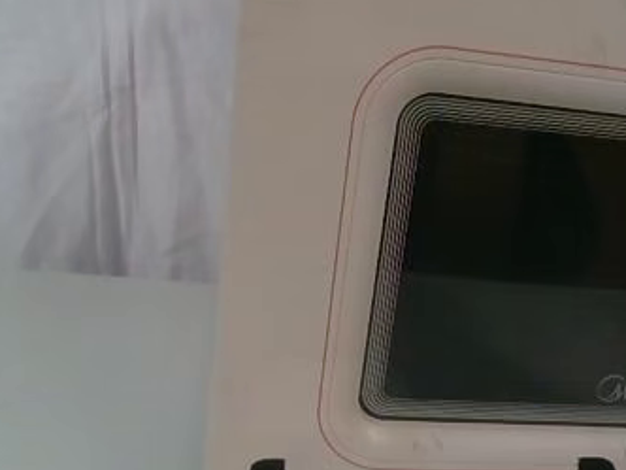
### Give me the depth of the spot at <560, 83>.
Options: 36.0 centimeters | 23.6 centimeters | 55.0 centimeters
23.6 centimeters

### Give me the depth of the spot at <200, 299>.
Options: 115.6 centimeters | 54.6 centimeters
54.6 centimeters

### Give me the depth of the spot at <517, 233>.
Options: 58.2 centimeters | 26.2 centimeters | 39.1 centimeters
26.2 centimeters

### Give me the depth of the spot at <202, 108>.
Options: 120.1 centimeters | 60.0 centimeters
60.0 centimeters

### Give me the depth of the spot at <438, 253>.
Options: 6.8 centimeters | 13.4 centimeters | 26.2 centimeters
26.2 centimeters

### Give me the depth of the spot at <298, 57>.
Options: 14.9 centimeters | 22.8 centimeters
22.8 centimeters

